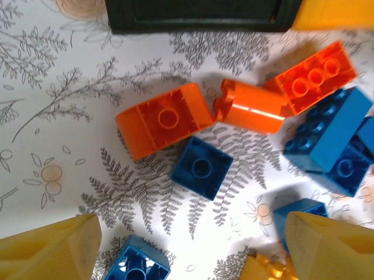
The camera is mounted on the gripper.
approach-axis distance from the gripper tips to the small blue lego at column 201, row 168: 0.059 meters
